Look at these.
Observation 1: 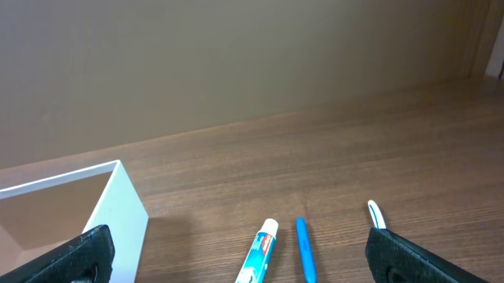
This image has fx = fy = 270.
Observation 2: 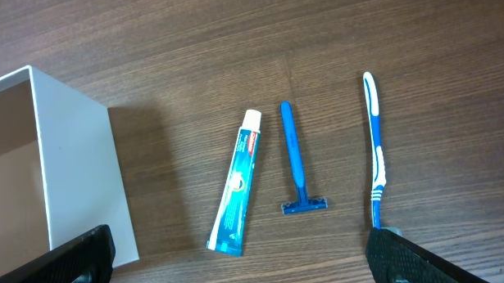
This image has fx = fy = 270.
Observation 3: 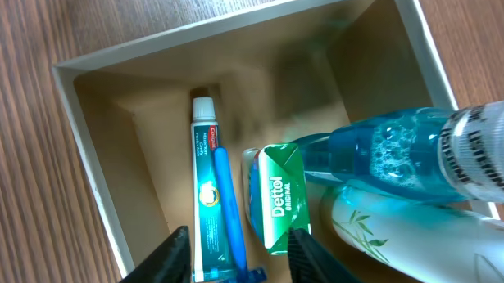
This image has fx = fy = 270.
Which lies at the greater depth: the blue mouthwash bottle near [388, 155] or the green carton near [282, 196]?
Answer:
green carton
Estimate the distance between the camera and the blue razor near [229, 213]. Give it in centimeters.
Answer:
20.6
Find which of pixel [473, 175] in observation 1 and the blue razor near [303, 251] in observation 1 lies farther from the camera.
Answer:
pixel [473, 175] in observation 1
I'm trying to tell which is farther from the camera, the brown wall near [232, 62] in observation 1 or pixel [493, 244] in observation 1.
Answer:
brown wall near [232, 62] in observation 1
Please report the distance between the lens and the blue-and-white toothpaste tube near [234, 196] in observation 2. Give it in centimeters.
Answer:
25.8
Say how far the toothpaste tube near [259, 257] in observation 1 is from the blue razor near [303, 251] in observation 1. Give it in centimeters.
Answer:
4.5
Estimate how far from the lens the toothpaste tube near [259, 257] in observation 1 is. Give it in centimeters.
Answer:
27.0
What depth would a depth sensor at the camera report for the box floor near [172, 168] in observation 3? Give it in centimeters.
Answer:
21.7
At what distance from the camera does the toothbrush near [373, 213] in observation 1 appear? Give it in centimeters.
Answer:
30.7
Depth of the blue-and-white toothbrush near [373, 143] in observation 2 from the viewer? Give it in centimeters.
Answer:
25.6
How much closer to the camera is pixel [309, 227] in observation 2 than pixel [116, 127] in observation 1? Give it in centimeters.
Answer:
36.3
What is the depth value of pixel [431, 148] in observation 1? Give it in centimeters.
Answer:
40.5
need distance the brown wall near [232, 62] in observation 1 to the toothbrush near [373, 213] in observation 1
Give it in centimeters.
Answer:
40.3
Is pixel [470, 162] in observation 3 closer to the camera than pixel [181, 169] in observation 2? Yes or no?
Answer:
Yes.
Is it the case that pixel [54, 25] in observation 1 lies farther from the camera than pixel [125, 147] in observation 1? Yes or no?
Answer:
No.
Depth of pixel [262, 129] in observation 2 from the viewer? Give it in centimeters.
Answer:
28.7
